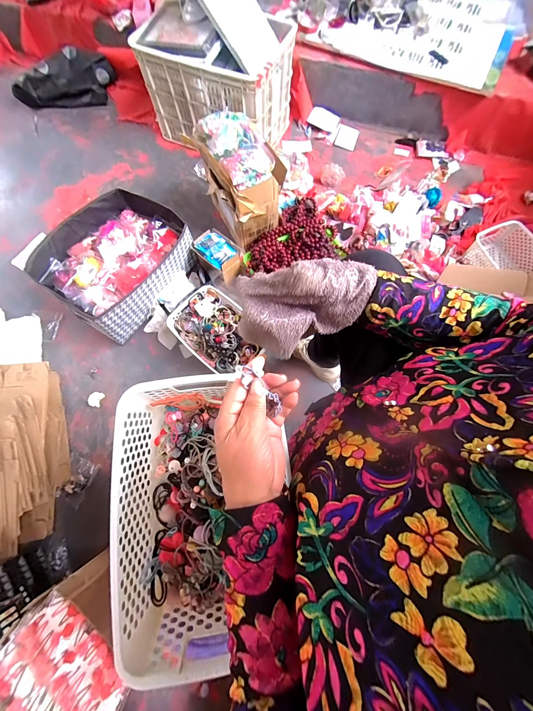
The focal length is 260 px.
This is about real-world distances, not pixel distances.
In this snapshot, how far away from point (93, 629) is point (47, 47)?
7.865ft

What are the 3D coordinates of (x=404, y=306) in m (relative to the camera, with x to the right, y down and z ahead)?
(0.170, -0.061, 0.326)

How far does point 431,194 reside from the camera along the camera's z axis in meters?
0.995

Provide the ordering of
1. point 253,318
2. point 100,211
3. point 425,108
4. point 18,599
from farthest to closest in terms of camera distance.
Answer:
point 425,108, point 100,211, point 18,599, point 253,318

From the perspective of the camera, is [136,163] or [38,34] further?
[38,34]

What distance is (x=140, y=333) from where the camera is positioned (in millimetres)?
883

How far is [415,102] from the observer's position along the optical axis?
3.601ft

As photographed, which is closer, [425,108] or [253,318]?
[253,318]

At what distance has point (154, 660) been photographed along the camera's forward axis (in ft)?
0.881

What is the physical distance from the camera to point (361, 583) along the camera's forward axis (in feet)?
0.532

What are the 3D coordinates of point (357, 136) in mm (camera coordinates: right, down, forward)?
(422, -1011, 1218)

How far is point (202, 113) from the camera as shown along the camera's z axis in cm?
103.8

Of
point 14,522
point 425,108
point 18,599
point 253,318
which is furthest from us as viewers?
point 425,108

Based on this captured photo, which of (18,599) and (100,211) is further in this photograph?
(100,211)

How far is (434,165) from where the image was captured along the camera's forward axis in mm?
1145

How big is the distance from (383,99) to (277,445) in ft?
4.991

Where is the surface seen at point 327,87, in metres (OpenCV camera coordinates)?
(0.262, -1.155, 1.136)

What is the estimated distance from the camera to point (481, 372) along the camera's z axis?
226mm

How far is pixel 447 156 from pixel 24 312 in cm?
179.2

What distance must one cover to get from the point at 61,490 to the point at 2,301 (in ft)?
2.358

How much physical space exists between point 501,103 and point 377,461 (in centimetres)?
155.5

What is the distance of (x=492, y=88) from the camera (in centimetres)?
99.3

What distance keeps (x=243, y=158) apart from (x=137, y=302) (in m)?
0.514
